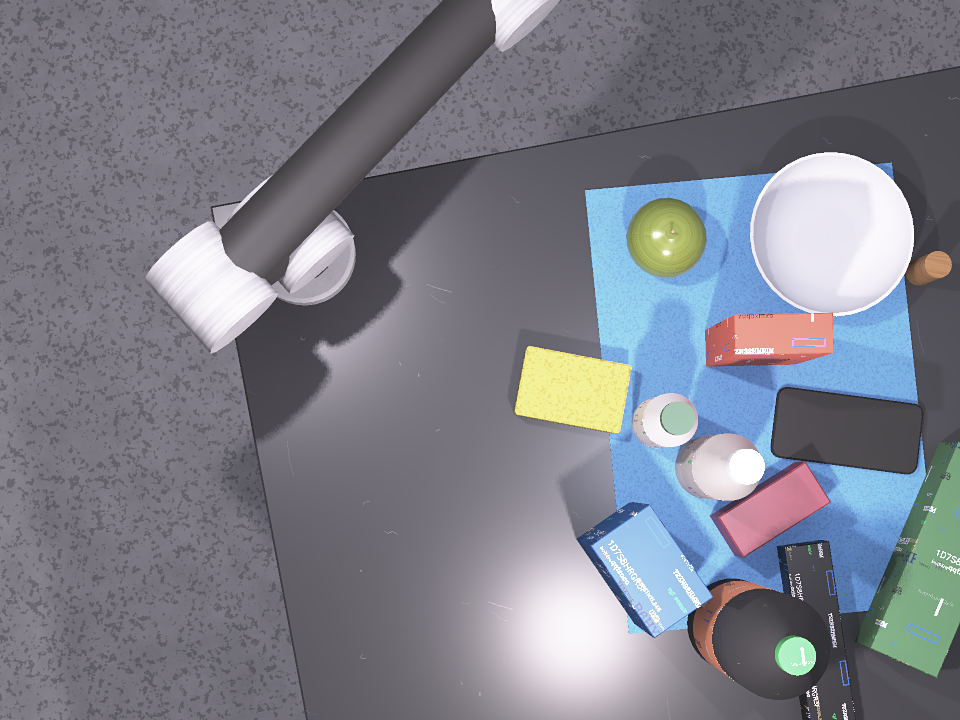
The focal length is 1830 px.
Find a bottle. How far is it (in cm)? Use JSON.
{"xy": [761, 638], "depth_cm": 149.1}
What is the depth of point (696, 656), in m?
1.760
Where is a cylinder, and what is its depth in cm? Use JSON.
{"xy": [928, 268], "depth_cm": 172.0}
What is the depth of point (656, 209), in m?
1.722
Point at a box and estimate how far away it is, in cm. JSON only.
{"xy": [922, 575], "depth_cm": 170.4}
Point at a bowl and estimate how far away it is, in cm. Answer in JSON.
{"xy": [832, 234], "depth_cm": 178.3}
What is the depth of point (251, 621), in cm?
237.5
